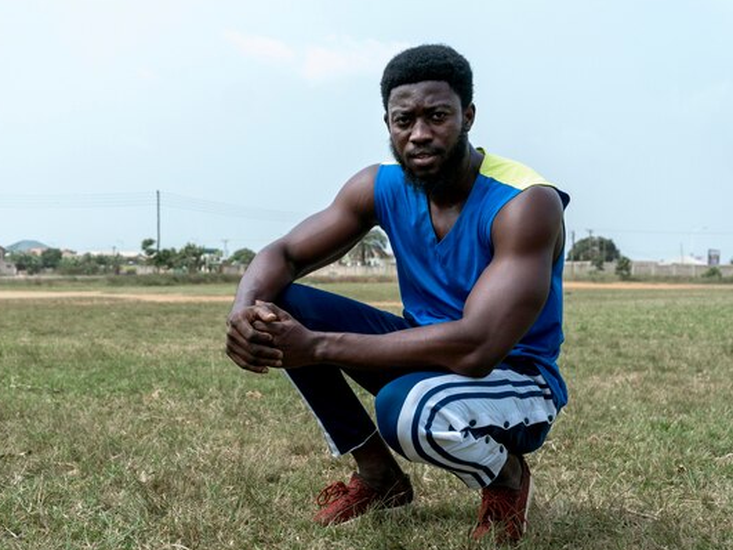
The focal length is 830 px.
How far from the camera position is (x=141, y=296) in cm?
3094

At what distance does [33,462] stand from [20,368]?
3.75m

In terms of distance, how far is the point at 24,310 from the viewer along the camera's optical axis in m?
19.0

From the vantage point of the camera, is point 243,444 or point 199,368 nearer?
point 243,444

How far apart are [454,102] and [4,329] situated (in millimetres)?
11287

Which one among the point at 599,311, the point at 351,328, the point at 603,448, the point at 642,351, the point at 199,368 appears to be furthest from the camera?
the point at 599,311

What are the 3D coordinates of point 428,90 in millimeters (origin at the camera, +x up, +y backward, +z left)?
(629, -2860, -212)

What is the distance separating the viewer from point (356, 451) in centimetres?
336

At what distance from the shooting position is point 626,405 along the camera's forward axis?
5.71m

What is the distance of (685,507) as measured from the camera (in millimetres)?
3367

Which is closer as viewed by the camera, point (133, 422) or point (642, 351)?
point (133, 422)

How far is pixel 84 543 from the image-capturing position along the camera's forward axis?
282 centimetres

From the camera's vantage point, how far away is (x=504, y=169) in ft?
9.69

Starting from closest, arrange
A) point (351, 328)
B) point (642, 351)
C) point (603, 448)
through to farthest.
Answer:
1. point (351, 328)
2. point (603, 448)
3. point (642, 351)

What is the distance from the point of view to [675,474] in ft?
12.8

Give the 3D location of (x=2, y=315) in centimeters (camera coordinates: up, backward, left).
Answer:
(-81, -1643, 724)

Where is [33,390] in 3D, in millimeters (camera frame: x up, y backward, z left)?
(-867, -6223, 2502)

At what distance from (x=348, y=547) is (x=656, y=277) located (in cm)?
6347

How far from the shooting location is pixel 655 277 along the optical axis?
62.5 m

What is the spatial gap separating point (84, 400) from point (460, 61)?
4010 millimetres

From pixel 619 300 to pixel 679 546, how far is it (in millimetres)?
23426

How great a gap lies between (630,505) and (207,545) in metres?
1.72

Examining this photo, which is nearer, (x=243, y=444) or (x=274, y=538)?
(x=274, y=538)
